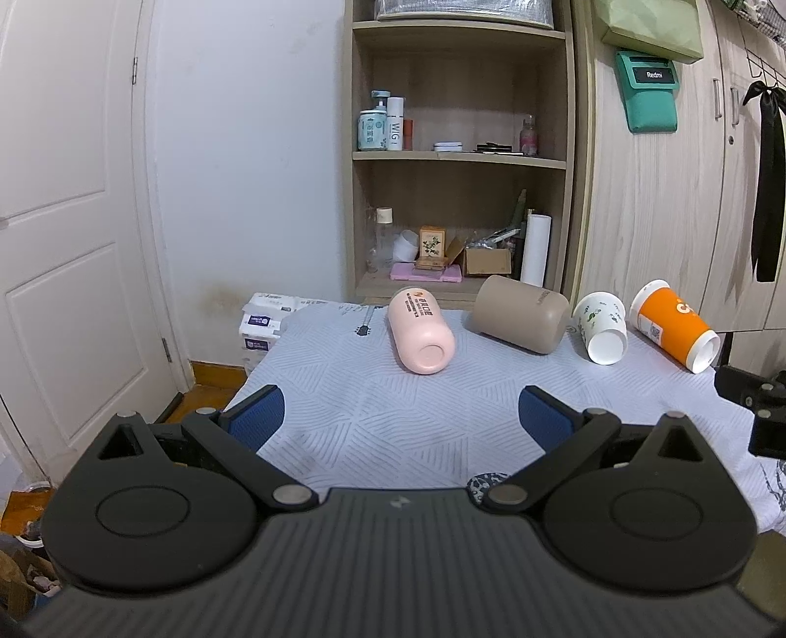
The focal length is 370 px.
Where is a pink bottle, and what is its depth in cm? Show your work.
Location: (424, 339)
Opposite edges: (394, 339), (445, 322)
Apparent size = √((445 - 394)² + (339 - 322)²) = 54 px
Real size ≈ 5.6 cm
Distance from the camera = focal length × real size / apparent size = 370 × 5.6 / 54 = 38.4 cm
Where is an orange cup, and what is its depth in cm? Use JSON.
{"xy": [661, 315], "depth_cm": 40.3}
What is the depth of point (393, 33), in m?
0.648
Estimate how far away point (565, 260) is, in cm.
76.9
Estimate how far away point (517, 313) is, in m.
0.409
